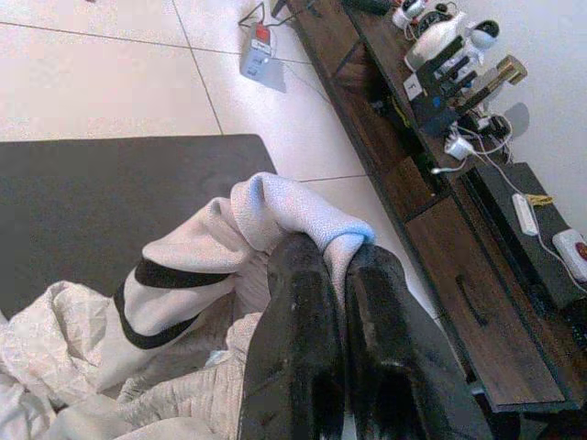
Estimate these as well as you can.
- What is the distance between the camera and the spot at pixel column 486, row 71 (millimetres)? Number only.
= 1290
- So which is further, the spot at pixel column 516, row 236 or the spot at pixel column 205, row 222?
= spot at pixel column 516, row 236
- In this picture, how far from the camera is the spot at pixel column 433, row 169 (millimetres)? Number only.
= 1056
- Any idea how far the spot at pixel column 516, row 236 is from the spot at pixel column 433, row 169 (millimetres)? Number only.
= 278
